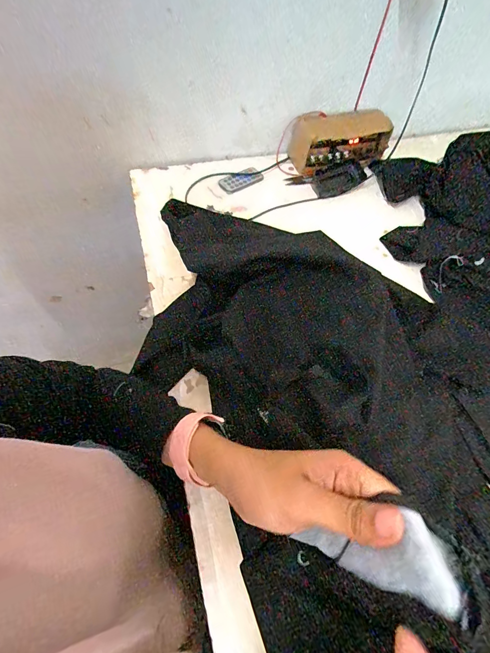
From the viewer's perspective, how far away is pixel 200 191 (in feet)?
1.88

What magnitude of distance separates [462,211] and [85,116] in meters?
0.61

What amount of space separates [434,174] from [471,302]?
0.25 metres

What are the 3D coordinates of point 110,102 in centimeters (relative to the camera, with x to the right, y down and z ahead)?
(-18.9, -31.4, 45.8)

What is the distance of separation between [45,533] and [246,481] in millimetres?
116

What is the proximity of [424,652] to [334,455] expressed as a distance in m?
0.09

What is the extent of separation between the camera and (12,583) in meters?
0.15

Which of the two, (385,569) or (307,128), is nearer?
(385,569)

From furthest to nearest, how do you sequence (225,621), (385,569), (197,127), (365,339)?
(197,127)
(365,339)
(225,621)
(385,569)

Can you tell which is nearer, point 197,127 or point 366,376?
point 366,376

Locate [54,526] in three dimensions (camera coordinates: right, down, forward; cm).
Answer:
(-10.3, 10.7, 17.5)

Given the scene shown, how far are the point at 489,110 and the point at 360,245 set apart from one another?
1.716ft

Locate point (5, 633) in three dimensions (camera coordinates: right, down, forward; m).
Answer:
(-0.103, 0.132, 0.140)

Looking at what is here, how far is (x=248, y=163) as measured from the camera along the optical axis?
1.969 ft

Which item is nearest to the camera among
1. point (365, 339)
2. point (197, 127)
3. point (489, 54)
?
point (365, 339)

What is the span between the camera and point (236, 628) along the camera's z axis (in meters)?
0.31

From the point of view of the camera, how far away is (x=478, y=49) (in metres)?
0.64

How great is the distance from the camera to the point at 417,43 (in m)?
0.54

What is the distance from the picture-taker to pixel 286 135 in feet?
2.00

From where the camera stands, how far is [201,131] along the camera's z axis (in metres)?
0.59

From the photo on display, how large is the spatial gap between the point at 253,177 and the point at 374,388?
0.42m

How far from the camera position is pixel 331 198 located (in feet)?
1.93

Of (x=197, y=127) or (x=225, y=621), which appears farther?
(x=197, y=127)
